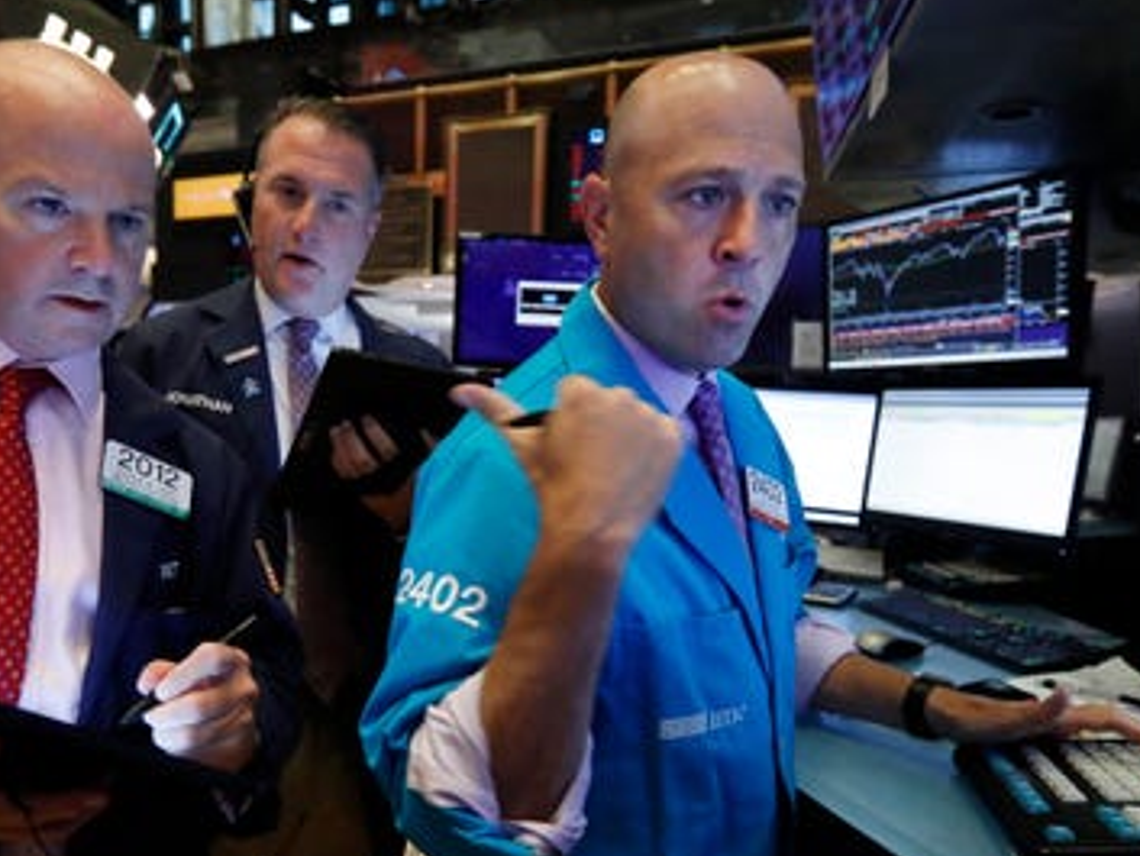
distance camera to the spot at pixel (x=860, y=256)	2.0 m
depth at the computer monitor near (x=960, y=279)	1.8 m
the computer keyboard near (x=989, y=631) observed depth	1.5 m
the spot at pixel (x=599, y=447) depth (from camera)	0.8 m
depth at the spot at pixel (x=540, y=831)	0.8 m
